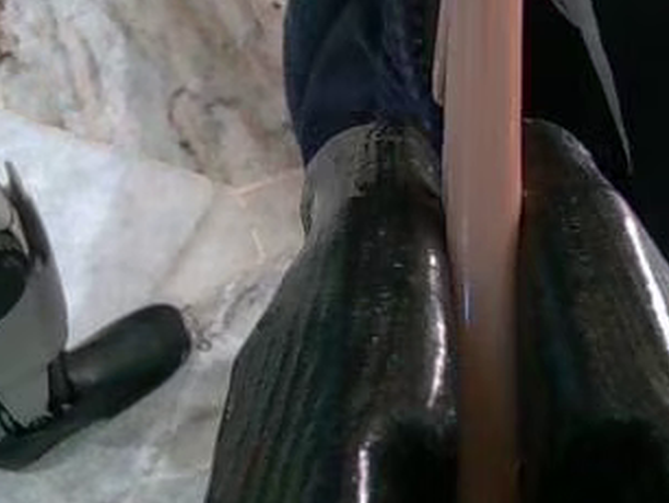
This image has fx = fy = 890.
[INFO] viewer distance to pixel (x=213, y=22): 87.6 cm
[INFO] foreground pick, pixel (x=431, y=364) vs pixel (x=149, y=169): pixel (x=431, y=364)
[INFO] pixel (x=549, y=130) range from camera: 8.3 cm
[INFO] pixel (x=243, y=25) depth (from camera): 87.2 cm
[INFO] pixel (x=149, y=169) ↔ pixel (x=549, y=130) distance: 77.5 cm
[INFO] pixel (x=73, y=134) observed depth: 85.0 cm
